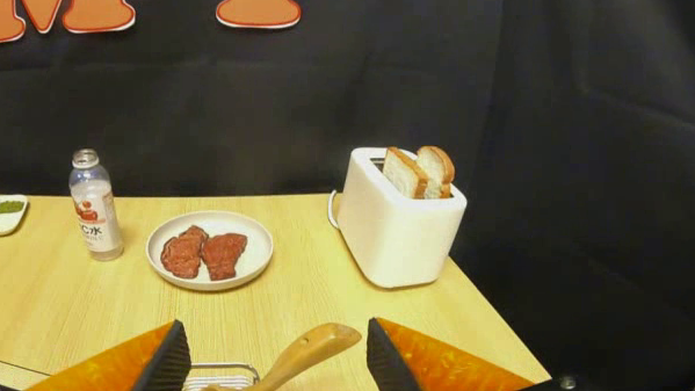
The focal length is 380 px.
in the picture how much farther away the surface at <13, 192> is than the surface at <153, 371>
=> 48.0 cm
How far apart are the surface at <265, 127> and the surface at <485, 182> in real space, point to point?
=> 53.4 cm
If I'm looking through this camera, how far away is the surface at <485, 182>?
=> 86.0 cm
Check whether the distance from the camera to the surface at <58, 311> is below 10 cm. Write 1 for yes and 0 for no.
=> 0
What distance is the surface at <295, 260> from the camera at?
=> 56.3 cm
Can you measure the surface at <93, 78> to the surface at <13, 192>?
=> 36.7 cm
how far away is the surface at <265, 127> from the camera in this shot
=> 69.7 cm
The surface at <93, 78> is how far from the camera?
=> 53.7 cm
